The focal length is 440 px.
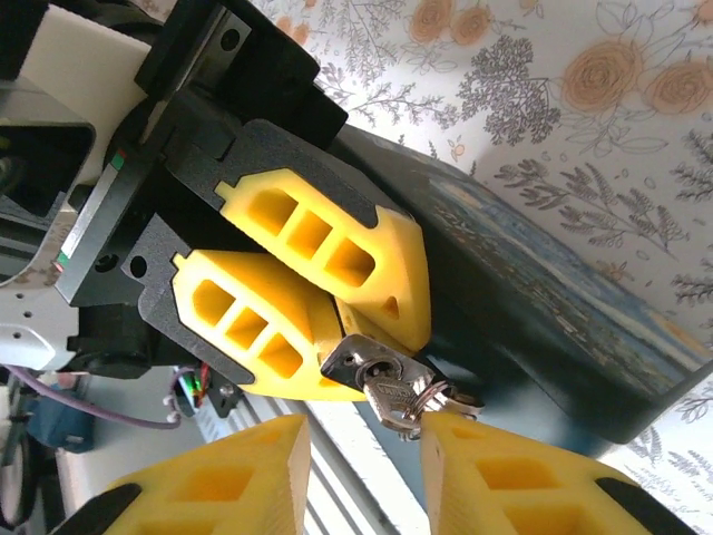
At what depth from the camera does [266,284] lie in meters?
0.120

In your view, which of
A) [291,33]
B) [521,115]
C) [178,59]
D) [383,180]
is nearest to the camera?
[178,59]

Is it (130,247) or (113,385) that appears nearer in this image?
(130,247)

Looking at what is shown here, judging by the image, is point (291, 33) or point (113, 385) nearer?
point (291, 33)

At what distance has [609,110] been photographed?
236mm

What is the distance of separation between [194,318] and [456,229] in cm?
8.3

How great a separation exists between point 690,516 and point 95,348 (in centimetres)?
42.9

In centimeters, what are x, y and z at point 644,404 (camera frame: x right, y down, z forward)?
(6.5, 3.1, 9.9)

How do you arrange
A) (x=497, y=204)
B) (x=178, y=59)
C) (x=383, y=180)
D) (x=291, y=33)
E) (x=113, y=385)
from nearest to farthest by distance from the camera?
1. (x=178, y=59)
2. (x=383, y=180)
3. (x=497, y=204)
4. (x=291, y=33)
5. (x=113, y=385)

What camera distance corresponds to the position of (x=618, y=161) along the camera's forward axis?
0.230 meters

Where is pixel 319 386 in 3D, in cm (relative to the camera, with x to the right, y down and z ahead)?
(-1.1, 3.2, 11.6)

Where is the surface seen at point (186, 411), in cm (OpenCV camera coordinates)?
(-21.0, 17.5, 52.3)

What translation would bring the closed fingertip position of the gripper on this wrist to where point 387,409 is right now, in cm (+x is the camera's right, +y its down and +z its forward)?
(0.5, -0.3, 0.6)

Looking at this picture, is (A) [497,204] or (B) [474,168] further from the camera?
(B) [474,168]

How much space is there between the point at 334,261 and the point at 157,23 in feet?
0.365

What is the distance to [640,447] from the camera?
20.8 centimetres

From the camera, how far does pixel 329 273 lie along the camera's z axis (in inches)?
4.31

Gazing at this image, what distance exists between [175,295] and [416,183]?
99 millimetres

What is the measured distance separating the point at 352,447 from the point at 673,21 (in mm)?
333

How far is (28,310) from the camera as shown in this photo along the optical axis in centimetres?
35.7

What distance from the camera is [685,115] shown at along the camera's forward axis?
21.2cm

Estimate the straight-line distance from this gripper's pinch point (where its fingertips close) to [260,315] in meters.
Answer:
0.045

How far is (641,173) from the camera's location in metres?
0.222

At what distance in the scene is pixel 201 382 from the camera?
1.597 feet

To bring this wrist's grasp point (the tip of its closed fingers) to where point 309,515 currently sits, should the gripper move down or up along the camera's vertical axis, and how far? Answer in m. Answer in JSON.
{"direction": "down", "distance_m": 0.171}

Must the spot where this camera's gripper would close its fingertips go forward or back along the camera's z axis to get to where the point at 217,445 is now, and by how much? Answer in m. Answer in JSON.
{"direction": "back", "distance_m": 0.018}
